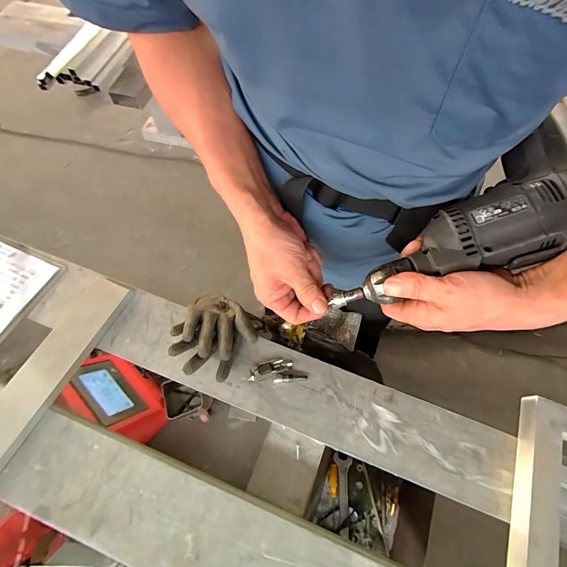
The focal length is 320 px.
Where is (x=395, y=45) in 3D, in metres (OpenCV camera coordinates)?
(0.067, -0.142, 0.180)

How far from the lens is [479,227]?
267mm

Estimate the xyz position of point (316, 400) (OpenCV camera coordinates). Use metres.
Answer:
(0.056, 0.193, 0.527)

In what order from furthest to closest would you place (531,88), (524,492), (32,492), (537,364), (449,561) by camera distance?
(537,364) → (449,561) → (32,492) → (524,492) → (531,88)

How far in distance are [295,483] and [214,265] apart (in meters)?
1.01

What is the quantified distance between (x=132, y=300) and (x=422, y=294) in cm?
52.3

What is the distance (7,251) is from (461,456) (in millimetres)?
893

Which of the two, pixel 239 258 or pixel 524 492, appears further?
pixel 239 258

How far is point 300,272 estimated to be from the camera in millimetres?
311

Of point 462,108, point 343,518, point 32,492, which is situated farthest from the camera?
point 343,518

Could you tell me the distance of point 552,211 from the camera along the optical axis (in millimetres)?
255

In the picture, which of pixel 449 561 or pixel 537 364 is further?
pixel 537 364

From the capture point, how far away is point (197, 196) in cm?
154.6

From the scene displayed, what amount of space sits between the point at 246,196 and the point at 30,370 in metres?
0.49

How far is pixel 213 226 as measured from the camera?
148.6 cm

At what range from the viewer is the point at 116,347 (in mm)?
579

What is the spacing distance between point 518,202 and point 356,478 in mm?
613

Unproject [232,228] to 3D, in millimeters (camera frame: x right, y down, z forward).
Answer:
(-228, -253, 1466)

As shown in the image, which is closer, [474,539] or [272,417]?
[272,417]

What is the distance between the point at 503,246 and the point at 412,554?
1.985ft

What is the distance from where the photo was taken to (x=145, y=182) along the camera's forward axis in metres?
1.55

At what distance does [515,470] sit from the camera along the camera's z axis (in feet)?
1.54

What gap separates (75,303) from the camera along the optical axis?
60.7 centimetres
